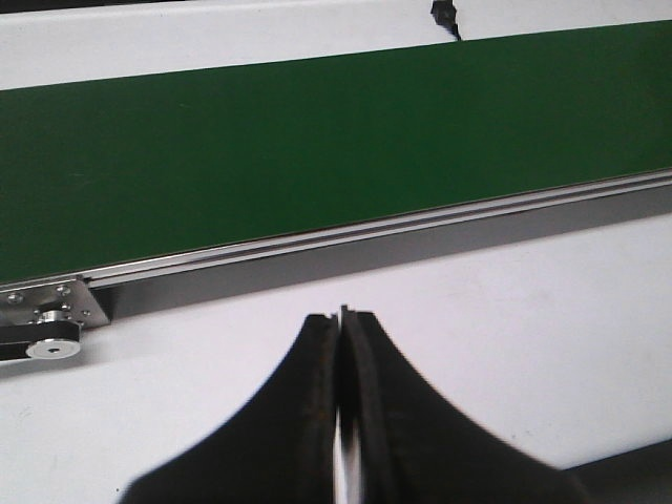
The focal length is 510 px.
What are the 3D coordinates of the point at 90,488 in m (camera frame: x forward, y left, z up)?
(0.295, 0.140, -0.148)

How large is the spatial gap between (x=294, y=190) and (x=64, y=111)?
0.166m

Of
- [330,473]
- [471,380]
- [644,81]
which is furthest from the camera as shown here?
[644,81]

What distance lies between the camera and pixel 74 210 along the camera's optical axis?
311 mm

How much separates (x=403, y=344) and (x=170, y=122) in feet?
0.725

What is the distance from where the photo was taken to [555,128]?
37.5 cm

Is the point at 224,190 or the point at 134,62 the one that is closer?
the point at 224,190

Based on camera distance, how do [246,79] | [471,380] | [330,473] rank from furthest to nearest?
1. [246,79]
2. [471,380]
3. [330,473]

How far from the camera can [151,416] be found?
0.318m

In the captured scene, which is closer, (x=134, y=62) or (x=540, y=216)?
(x=540, y=216)

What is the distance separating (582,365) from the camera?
35.7 cm

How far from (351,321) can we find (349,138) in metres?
0.257

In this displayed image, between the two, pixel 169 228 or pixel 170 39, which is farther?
pixel 170 39

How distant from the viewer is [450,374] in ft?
1.141

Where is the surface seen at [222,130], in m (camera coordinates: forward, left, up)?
(0.352, 0.078, 0.067)

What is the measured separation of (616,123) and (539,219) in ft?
0.296

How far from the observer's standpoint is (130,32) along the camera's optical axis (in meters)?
0.496

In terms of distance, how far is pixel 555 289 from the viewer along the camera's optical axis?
15.24 inches

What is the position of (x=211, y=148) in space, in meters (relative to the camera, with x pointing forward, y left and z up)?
(0.343, 0.083, 0.053)

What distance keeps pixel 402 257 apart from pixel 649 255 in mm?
195

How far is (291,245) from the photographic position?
32.3 cm

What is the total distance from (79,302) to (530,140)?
31.6cm

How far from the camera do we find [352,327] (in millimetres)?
113
